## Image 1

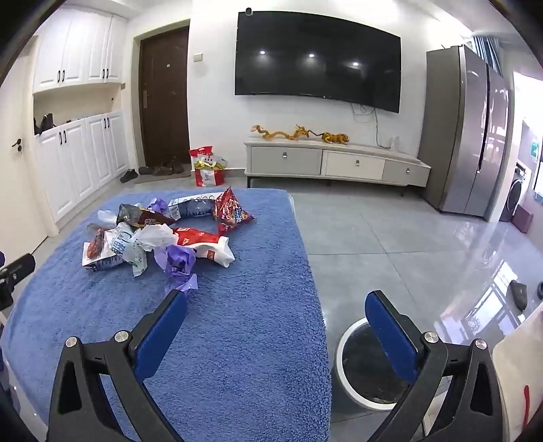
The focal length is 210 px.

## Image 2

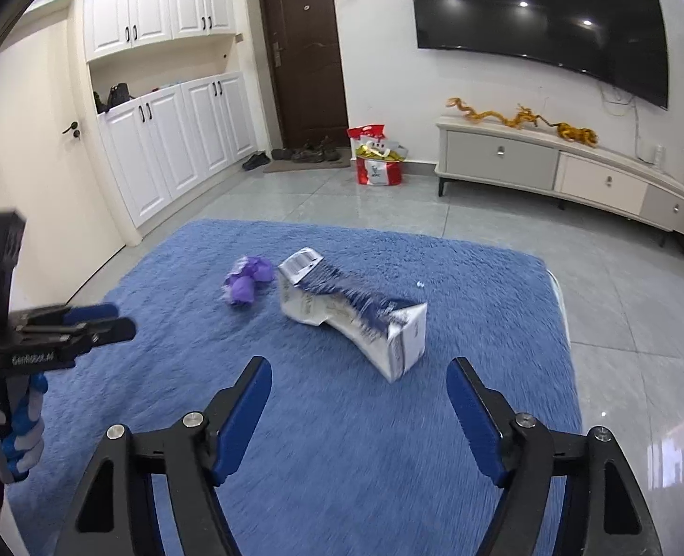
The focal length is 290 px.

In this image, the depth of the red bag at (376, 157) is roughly 1.54 m.
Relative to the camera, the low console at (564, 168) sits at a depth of 1.05 m.
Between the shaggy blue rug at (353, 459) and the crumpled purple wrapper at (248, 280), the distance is 0.19 m.
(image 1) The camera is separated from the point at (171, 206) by 0.38 m.
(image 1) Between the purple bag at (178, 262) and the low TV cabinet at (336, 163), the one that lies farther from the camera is the low TV cabinet.
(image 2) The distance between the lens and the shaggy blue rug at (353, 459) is 0.16 m.
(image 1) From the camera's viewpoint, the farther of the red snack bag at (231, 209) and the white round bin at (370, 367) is the white round bin.
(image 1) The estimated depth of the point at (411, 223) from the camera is 1.38 m.
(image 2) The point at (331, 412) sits 0.18 m from the camera.
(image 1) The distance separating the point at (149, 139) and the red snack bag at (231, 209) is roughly 2.88 m.
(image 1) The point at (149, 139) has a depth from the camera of 2.33 m.
